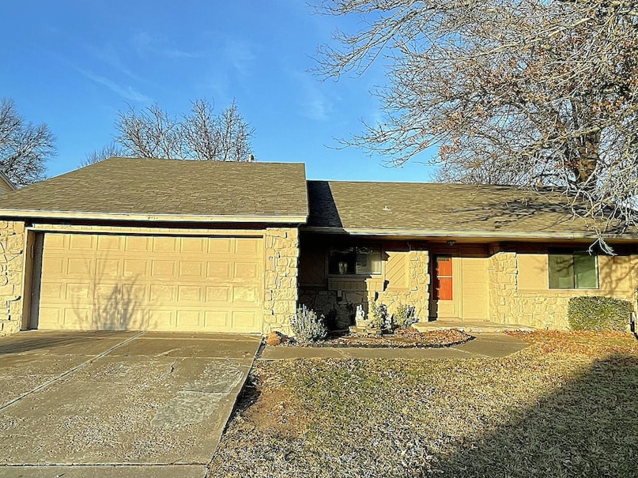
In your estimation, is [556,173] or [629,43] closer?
[629,43]

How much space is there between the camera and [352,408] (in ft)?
15.9

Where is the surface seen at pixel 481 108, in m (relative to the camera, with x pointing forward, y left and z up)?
(7.10, -2.71, 2.18)

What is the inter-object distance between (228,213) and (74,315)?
4.16m

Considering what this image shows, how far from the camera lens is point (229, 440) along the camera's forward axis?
4.06 m

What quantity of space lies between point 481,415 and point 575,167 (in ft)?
24.6

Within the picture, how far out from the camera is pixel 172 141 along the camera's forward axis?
27166mm

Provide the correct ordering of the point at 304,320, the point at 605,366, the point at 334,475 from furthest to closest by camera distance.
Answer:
1. the point at 304,320
2. the point at 605,366
3. the point at 334,475

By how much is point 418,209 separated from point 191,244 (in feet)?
19.7

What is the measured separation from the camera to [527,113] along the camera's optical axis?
819 centimetres

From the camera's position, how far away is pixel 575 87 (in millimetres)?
6478

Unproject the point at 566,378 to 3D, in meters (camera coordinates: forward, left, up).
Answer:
(6.11, -3.59, -2.02)

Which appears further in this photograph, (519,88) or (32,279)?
(32,279)

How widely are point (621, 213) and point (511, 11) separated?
353 centimetres

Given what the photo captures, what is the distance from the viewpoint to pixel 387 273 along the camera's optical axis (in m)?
11.3

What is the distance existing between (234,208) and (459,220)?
5635 mm

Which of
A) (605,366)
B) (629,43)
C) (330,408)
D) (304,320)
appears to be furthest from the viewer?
(304,320)

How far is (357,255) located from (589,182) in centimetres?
606

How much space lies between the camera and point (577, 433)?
168 inches

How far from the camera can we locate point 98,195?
9572 mm

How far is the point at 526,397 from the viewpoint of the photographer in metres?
5.34

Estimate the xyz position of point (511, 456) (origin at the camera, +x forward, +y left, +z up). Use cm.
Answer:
(379, -173, -196)

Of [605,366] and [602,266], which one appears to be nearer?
[605,366]
